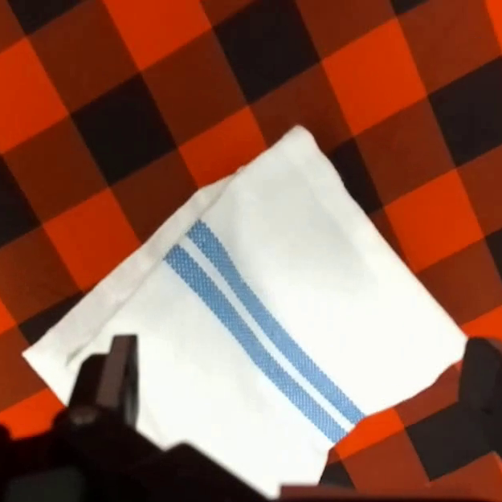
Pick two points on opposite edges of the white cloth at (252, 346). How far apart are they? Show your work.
Real size ≈ 15.3 cm
Endpoints: (155, 232), (334, 442)
Size in the image = √((334 - 155)² + (442 - 232)²) = 276 px
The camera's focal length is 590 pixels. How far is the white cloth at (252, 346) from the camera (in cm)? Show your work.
Distance from the camera = focal length · real size / size in the image = 590 · 15.3 / 276 = 32.7 cm
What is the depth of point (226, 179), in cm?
29.5
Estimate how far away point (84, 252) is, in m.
0.308
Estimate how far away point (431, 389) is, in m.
0.333
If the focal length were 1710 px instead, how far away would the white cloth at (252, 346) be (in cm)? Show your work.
Distance from the camera = focal length · real size / size in the image = 1710 · 15.3 / 276 = 94.8 cm
